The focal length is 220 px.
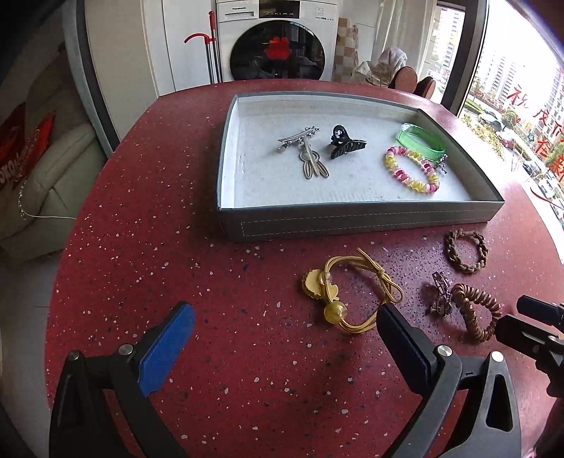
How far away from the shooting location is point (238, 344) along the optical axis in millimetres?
114

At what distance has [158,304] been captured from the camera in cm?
12.4

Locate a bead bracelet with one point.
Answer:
[411,169]

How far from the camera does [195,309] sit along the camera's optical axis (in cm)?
12.4

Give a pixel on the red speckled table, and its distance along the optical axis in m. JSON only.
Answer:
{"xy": [141, 247], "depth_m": 0.148}

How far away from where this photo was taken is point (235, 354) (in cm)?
11.0

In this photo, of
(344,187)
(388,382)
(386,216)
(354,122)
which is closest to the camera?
(388,382)

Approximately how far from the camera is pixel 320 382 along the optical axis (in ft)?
0.34

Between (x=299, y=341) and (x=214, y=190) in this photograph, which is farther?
(x=214, y=190)

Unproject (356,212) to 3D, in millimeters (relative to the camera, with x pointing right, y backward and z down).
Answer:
(46, -132, -18)

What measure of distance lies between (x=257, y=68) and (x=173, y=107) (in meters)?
0.84

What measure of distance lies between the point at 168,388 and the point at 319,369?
91mm

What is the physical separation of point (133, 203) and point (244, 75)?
1.08 meters

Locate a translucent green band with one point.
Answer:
(421,139)

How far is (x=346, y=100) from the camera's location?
0.820 feet

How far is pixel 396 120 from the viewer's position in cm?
27.3

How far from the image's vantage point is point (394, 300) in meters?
0.12

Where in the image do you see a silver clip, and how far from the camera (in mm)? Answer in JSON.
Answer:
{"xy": [305, 153], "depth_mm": 203}

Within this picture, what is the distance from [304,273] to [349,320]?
0.137 ft

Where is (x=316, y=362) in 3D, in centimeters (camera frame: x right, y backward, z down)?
(1.8, -10.9, 6.9)

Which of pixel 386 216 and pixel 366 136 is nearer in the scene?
pixel 386 216

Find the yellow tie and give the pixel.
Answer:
[353,292]
